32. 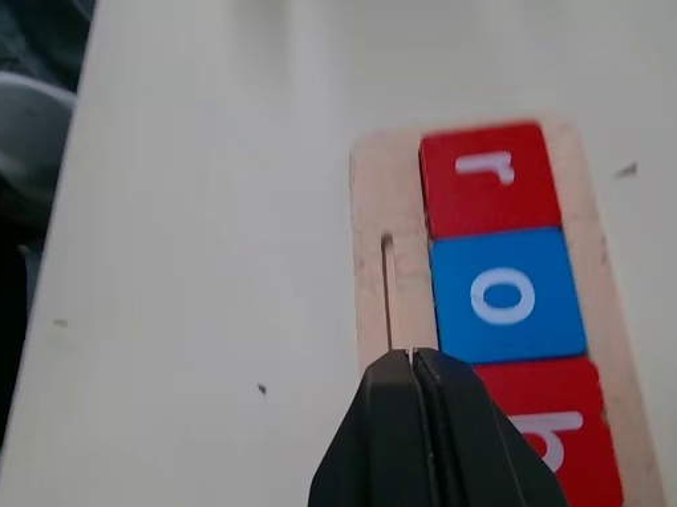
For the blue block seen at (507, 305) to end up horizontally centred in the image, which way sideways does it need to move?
left

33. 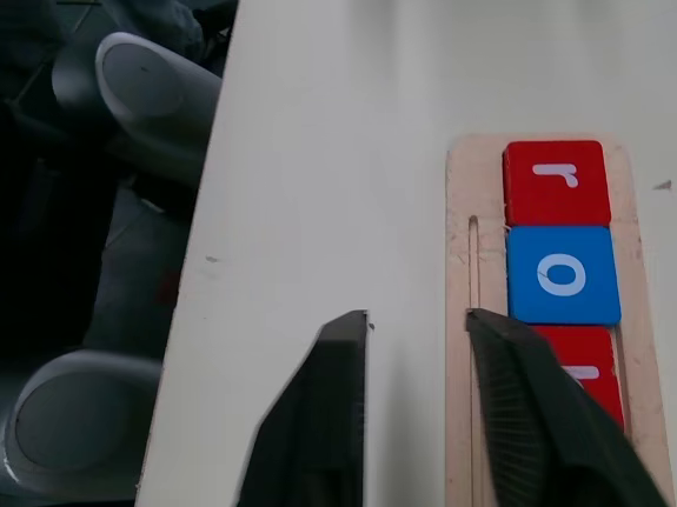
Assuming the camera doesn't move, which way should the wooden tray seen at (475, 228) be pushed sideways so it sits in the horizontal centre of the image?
left

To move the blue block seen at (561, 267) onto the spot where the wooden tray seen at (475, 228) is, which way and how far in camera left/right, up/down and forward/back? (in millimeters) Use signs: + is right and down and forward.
[-21, -13, +14]

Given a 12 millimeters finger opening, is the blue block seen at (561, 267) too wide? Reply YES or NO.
YES.

